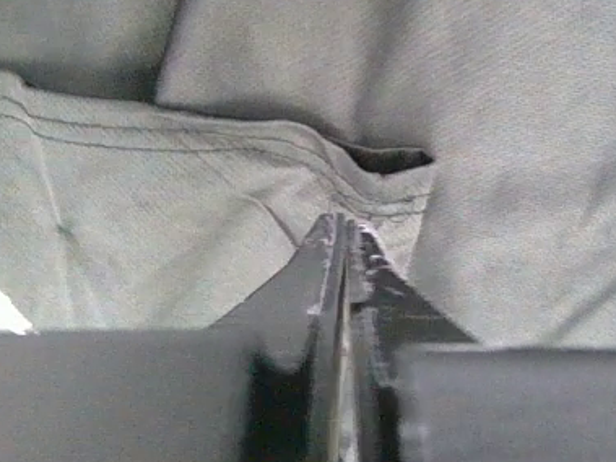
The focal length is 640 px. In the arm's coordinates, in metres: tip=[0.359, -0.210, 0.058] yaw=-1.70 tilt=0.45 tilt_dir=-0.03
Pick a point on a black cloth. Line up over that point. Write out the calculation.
Black cloth: pixel (564, 2)
Spot straight below the gripper: (355, 154)
Gap right in the picture: about 0.055 m
Gap up in the picture: about 0.048 m
Picture right, in the arm's axes = (cos(yaw), sin(yaw)) = (cos(-1.70), sin(-1.70)) = (-0.129, -0.992)
Picture up, in the arm's axes = (-sin(yaw), cos(yaw)) = (0.992, -0.129)
Move = gap right * picture right + gap up * picture up = 0.055 * (-0.129, -0.992) + 0.048 * (0.992, -0.129) = (0.041, -0.061) m
New position = tip + move = (0.359, -0.210) + (0.041, -0.061) = (0.400, -0.271) m
Length of the move = sqrt(0.041^2 + (-0.061)^2) = 0.073 m
Lined up before the move (within 0.02 m)? 0.073 >= 0.02, so no
